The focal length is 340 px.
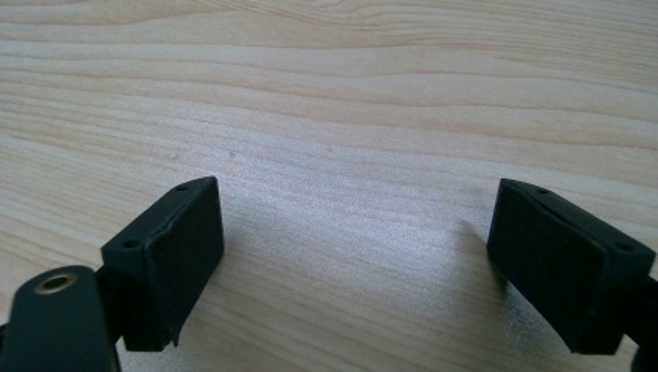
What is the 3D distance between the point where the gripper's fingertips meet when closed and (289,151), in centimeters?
3.1

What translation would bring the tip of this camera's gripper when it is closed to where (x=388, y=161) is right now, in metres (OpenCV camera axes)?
(0.012, -0.017, 0.002)

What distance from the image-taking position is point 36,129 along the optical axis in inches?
4.76

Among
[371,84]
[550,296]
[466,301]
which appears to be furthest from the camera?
[371,84]

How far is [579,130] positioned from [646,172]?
0.078ft

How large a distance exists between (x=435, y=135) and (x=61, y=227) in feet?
0.41

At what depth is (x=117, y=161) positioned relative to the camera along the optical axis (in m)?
0.11

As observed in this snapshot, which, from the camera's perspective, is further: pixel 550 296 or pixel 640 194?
pixel 640 194

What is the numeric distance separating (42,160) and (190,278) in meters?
0.09

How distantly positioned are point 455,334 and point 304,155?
0.230ft

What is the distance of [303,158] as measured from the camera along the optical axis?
0.12 m

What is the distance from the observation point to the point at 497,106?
12.5cm

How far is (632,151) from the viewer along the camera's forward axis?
11.6 centimetres

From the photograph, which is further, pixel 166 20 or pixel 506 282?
pixel 166 20

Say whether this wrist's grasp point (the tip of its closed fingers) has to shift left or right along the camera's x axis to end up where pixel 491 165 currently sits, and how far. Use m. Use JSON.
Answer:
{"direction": "right", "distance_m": 0.046}

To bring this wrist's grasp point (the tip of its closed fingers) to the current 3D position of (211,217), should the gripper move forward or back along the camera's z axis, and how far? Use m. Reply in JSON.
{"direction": "back", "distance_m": 0.028}

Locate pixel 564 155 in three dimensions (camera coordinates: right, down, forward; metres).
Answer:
(0.082, -0.011, 0.115)

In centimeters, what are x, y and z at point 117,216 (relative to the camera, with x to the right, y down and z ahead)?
(-6.6, 0.9, 10.6)

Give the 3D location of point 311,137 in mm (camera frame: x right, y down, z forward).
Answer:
(-6, -18, 119)

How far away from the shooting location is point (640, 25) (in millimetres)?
145

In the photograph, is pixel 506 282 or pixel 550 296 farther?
pixel 506 282

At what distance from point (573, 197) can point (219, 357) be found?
4.61 inches

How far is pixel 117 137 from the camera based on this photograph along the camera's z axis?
4.69 inches

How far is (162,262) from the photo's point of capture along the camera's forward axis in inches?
2.47

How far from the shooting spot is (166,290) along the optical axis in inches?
2.53

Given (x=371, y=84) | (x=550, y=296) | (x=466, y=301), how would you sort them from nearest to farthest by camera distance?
(x=550, y=296)
(x=466, y=301)
(x=371, y=84)

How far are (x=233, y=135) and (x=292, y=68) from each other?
3.8 cm
